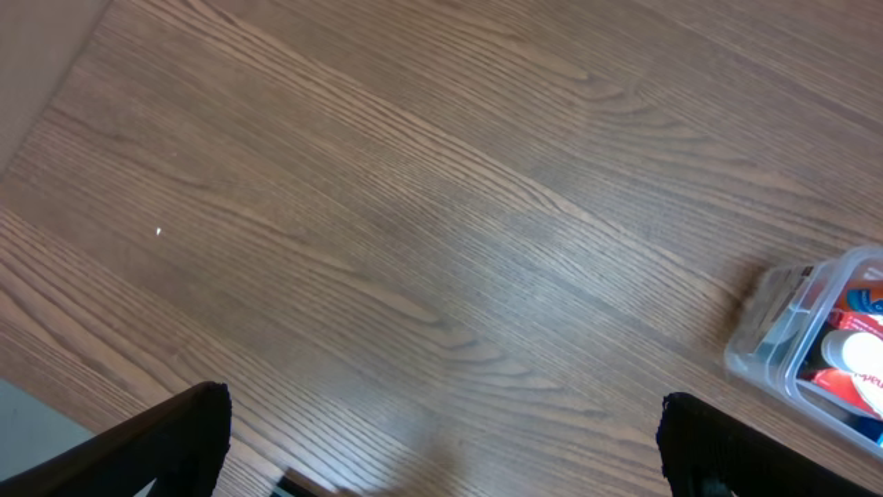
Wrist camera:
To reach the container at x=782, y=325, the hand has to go right.
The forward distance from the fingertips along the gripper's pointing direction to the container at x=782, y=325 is 0.22 metres.
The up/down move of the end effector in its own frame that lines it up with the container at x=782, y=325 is 0.14 metres down.
